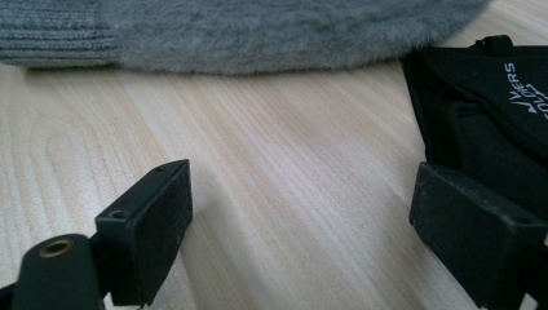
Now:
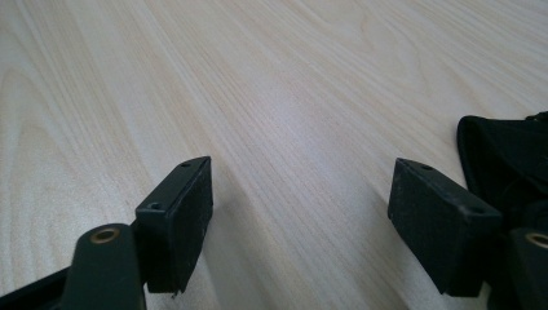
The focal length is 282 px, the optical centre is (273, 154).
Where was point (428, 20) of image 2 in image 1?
out of view
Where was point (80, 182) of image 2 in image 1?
[71, 110]
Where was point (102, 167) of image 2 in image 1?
[90, 98]
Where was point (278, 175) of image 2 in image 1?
[246, 98]
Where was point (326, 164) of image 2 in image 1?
[288, 89]
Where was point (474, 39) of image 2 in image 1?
out of view
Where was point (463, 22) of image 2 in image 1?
out of view
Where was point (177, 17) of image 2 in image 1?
out of view
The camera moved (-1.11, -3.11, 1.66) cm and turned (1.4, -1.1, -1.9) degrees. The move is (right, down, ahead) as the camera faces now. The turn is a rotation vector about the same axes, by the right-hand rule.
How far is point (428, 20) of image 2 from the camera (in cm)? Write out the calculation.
Same point in image 1: out of view, so can't triangulate
Depth ≈ 16.5 cm
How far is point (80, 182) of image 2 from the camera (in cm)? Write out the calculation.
Same point in image 1: (71, 110)
Lens distortion: small
Corrected for the turn = (71, 110) rotated by (-1.4, 1.1, 1.9) degrees = (81, 111)
Parallax in y = 111 − 182 = -71 px
Pixels from centre = 111 − 154 = -43 px
Depth = (focal length × move down − pixels from centre × move ahead) / parallax = (282 × (-3.11) − (-43) × 1.66) / (-71) = (-877.02 − (-71.38)) / (-71) = -805.64 / (-71) = 11.3 cm
